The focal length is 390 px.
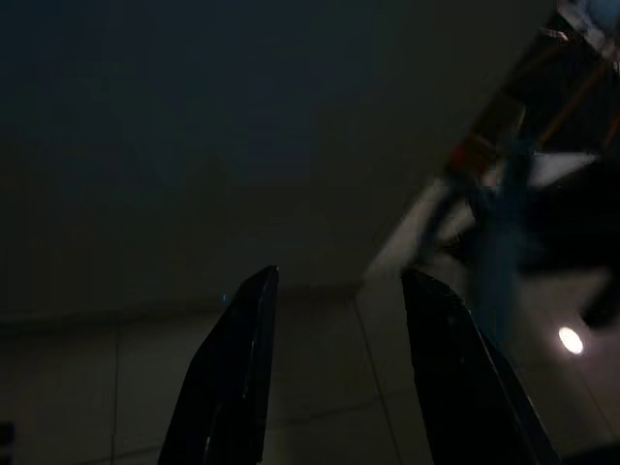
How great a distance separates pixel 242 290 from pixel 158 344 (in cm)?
84.1

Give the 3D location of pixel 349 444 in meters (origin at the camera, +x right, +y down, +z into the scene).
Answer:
(0.083, 0.449, 0.819)

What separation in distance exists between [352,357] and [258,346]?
2.900 ft

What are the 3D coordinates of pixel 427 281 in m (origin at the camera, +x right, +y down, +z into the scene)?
(0.030, 0.012, 0.099)

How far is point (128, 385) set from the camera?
31.85 inches

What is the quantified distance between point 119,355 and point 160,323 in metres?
0.103

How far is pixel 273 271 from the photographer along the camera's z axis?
0.356ft

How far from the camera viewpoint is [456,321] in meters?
0.081

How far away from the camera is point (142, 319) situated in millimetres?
861

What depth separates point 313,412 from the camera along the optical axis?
829mm

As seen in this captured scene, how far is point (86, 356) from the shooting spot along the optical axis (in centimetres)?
81.9

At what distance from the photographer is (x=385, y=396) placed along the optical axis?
88.8 centimetres

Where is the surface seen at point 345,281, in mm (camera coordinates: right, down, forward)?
(85, 117, 940)

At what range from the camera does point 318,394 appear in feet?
2.787

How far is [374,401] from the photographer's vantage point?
34.43 inches
